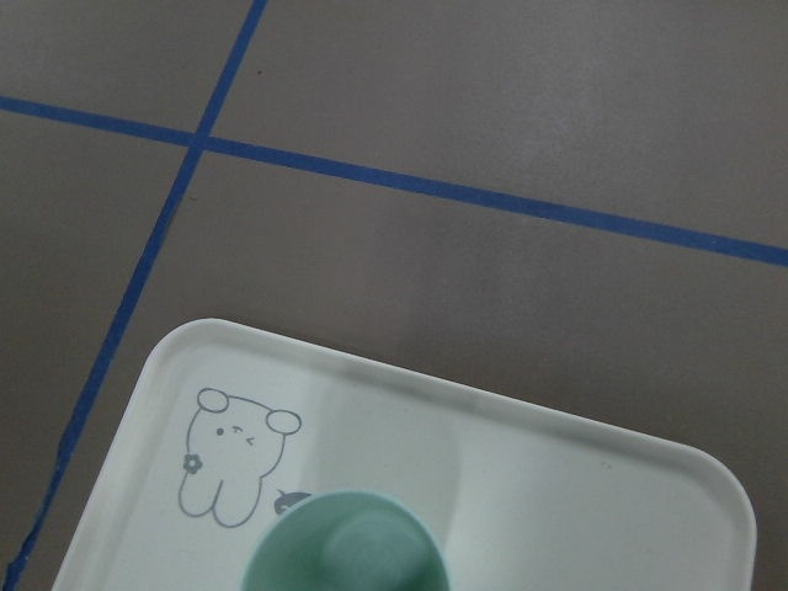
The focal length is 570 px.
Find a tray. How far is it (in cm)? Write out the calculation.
Location: (554, 468)
Edge pixels: (107, 455), (707, 455)
Size in the image = 707 - 107 = 600 px
Physical size ≈ 32.8 cm
Depth = focal length × physical size / size in the image = 570 × 32.8 / 600 = 31.2 cm
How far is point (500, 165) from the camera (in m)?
0.354
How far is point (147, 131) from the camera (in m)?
0.353
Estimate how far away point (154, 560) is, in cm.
29.7
